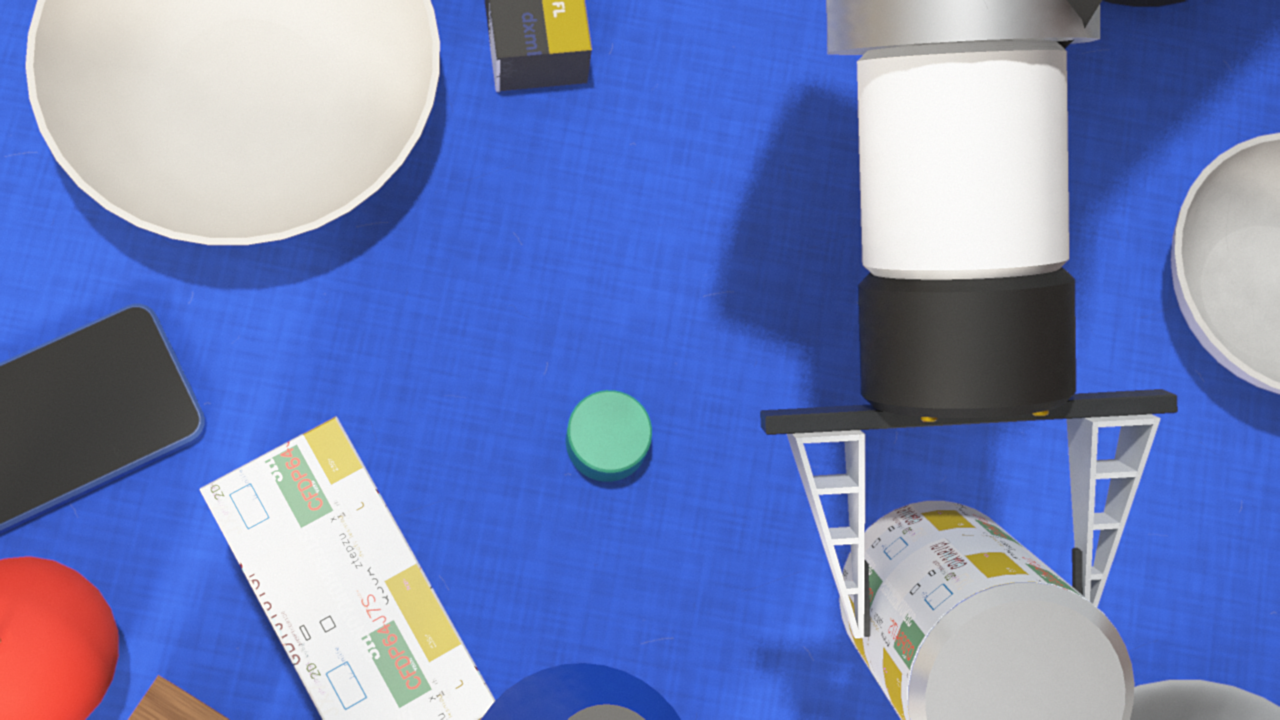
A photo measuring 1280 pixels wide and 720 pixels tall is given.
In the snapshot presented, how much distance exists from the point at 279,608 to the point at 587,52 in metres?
0.289

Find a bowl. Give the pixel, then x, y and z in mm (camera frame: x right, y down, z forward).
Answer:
(231, 107), at (-187, -116, 802)

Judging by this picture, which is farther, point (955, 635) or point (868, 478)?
point (868, 478)

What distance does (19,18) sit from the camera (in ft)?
2.654

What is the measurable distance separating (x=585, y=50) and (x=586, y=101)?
0.037m

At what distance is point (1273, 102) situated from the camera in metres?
0.854

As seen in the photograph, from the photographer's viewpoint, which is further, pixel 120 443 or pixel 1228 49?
pixel 1228 49

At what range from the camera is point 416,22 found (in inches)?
31.00

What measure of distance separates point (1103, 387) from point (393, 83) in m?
0.354

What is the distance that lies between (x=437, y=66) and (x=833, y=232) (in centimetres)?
19.8

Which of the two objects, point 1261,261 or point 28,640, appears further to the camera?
point 1261,261

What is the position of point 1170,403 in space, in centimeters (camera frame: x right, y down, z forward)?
(16.6, 1.4, 54.6)

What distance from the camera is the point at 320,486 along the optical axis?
681mm

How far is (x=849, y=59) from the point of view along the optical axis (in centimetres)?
84.1

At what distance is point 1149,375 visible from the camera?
80.9 cm

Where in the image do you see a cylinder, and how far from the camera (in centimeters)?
(608, 435), 75.7 centimeters

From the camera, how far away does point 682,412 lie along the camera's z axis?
30.90 inches

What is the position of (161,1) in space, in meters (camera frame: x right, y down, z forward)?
(-0.220, -0.165, 0.806)

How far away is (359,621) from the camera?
2.193 feet
